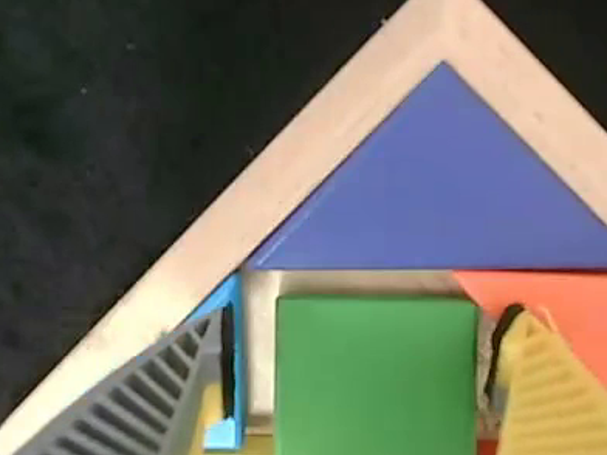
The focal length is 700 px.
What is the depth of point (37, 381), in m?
0.142
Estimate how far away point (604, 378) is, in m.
0.127
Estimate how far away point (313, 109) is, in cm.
12.0
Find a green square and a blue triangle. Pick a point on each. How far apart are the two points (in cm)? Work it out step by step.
Green square: pixel (377, 395), depth ≈ 12.8 cm
Blue triangle: pixel (448, 192), depth ≈ 12.2 cm
Gap across the image ≈ 3.8 cm
Depth gap = 12.8 - 12.2 = 0.6 cm
Straight-line distance = √(gap across the image² + depth gap²) = √(3.8² + 0.6²) = 3.8 cm
